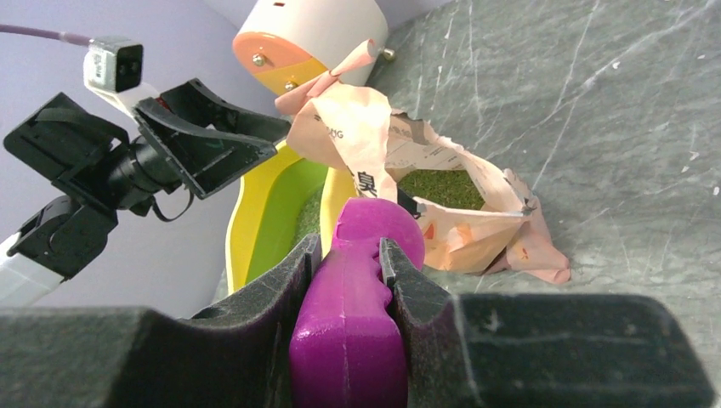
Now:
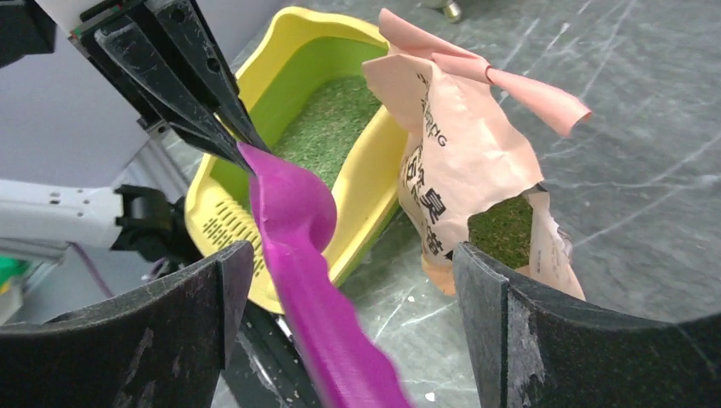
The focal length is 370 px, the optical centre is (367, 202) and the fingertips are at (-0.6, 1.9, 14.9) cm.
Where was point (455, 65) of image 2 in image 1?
[318, 87]
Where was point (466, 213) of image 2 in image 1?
[381, 166]
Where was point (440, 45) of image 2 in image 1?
[307, 86]
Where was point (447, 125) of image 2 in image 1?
[337, 123]
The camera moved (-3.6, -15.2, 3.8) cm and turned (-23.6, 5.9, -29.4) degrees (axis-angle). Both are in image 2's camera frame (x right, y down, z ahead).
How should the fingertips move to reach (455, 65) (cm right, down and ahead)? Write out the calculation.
Match in image 1: (318, 87)
Lens distortion: small
Without the rotation = (318, 87) rotated by (23.6, -5.9, 29.4) degrees = (389, -138)
Parallax in y = -138 - 65 = -203 px
Pixels from centre = -138 - 202 = -340 px
Depth = (focal length * move down - pixels from centre * move ahead) / parallax = (370 * (-15.2) - (-340) * 3.8) / (-203) = (-5624 - (-1292)) / (-203) = -4332 / (-203) = 21.3 cm
Right of the camera = (x - centre x) * depth / focal length = (455 - 367) * 21.3 / 370 = 5.1 cm
Down from the camera = (y - centre y) * depth / focal length = (65 - 202) * 21.3 / 370 = -7.9 cm
From the fingertips = (right, down, depth) - fingertips = (5.1, -7.9, 21.3) - (-0.6, 1.9, 14.9) = (5.7, -9.8, 6.4) cm
Would closing now pinch that exact spot? no
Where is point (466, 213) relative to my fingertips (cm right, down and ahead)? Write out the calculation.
Match in image 1: (381, 166)
Lens distortion: small
Without the rotation = (381, 166) rotated by (23.6, -5.9, 29.4) degrees = (404, 7)
Parallax in y = 7 - 213 = -206 px
Pixels from centre = 7 - 202 = -195 px
Depth = (focal length * move down - pixels from centre * move ahead) / parallax = (370 * (-15.2) - (-195) * 3.8) / (-206) = (-5624 - (-741)) / (-206) = -4883 / (-206) = 23.7 cm
Right of the camera = (x - centre x) * depth / focal length = (466 - 367) * 23.7 / 370 = 6.3 cm
Down from the camera = (y - centre y) * depth / focal length = (213 - 202) * 23.7 / 370 = 0.7 cm
From the fingertips = (right, down, depth) - fingertips = (6.3, 0.7, 23.7) - (-0.6, 1.9, 14.9) = (6.9, -1.2, 8.8) cm
Would closing now pinch that exact spot? no
